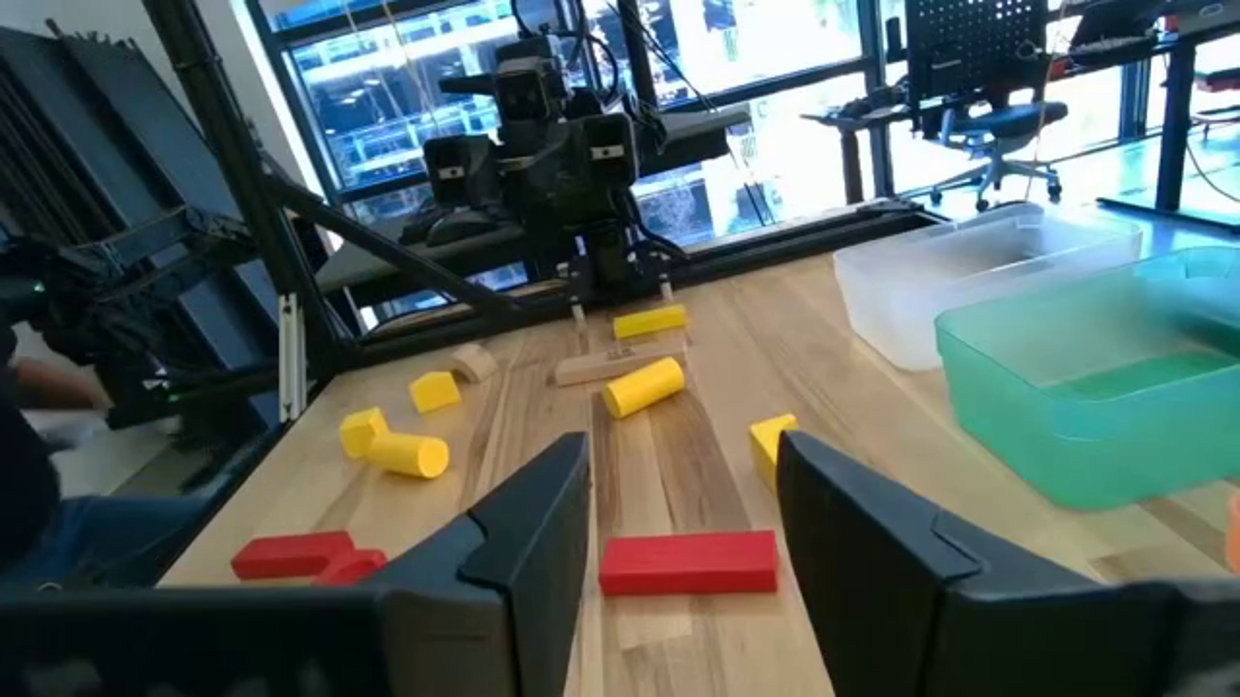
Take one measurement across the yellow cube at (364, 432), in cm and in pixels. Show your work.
Real size: about 4.0 cm
Endpoints: (341, 440), (387, 425)
Size in pixels = sqrt((387 - 341)^2 + (440 - 425)^2) = 48 px
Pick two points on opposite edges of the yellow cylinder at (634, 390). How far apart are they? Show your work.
Real size: about 6.5 cm
Endpoints: (606, 404), (680, 370)
Size in pixels = sqrt((680 - 606)^2 + (404 - 370)^2) = 81 px
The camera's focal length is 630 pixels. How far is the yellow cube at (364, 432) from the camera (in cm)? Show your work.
Depth = focal length * real size / size in pixels = 630 * 4.0 / 48 = 52.5 cm
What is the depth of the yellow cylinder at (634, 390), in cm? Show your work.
Depth = focal length * real size / size in pixels = 630 * 6.5 / 81 = 50.6 cm
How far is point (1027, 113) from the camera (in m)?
2.509
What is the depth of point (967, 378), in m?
0.357
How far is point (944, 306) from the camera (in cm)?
43.1
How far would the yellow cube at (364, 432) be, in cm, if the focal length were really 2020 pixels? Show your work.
Depth = focal length * real size / size in pixels = 2020 * 4.0 / 48 = 168.3 cm
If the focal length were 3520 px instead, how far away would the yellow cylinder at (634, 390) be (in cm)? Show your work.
Depth = focal length * real size / size in pixels = 3520 * 6.5 / 81 = 282.5 cm
